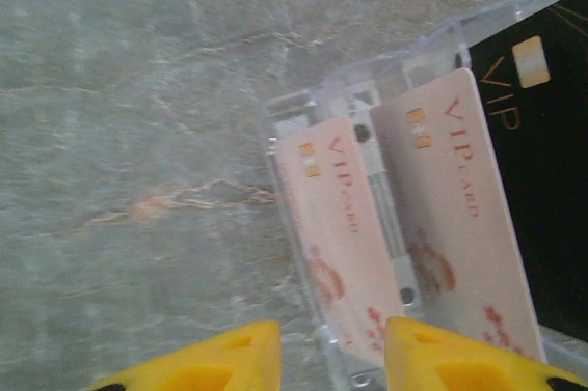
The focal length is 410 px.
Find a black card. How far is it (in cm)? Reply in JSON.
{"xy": [567, 78], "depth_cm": 9.0}
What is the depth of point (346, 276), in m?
0.138
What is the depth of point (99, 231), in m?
0.161
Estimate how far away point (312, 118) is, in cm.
16.5
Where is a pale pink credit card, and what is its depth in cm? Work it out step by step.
Pixel: (320, 160)
Opposite edges: (310, 127), (375, 364)
Apparent size = √((375 - 310)² + (364 - 127)²) = 246 px
Physical size ≈ 8.5 cm
Depth = focal length · physical size / apparent size = 410 · 8.5 / 246 = 14.2 cm
